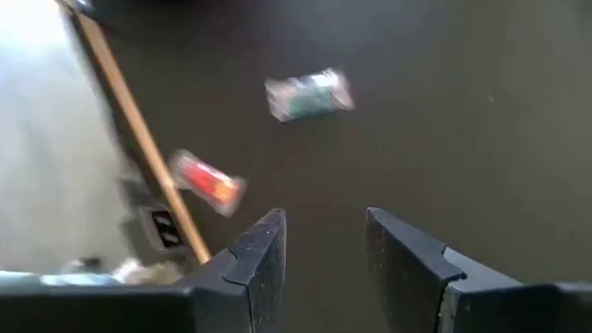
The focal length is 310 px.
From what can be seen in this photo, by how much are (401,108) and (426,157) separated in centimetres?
5.3

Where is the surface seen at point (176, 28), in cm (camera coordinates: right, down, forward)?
(-13.7, -15.8, 35.5)

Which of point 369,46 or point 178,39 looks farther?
point 178,39

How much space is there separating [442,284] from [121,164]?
0.353 metres

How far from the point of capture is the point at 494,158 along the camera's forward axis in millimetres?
279

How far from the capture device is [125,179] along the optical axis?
30.1 centimetres

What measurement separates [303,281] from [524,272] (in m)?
0.193

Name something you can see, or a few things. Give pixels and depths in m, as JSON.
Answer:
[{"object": "greyish-green candy", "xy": [309, 94], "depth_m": 0.316}, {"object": "red candy", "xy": [207, 182], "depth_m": 0.318}]

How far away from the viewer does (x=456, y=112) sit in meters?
0.290

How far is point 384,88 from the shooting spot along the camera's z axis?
30.5 centimetres

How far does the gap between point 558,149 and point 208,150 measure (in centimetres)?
33.0

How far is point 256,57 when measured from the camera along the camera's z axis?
33.2cm

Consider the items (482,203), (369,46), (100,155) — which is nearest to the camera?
(482,203)

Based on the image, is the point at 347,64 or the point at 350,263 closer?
the point at 350,263

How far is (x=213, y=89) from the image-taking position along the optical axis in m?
0.335

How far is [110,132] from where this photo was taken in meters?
0.347

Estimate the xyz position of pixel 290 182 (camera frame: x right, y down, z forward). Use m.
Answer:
(-0.005, 0.016, 0.306)

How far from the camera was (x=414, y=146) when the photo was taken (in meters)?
0.292
